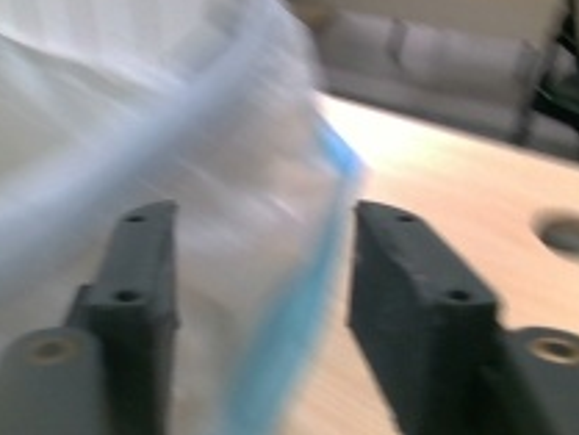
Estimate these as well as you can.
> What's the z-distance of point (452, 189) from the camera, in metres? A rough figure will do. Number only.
0.51
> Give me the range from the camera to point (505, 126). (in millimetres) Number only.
1698
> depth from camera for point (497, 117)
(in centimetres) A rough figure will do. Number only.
174
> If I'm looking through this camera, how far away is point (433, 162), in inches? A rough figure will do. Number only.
21
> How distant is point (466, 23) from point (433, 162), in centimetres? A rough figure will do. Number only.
128
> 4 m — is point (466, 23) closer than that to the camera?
yes
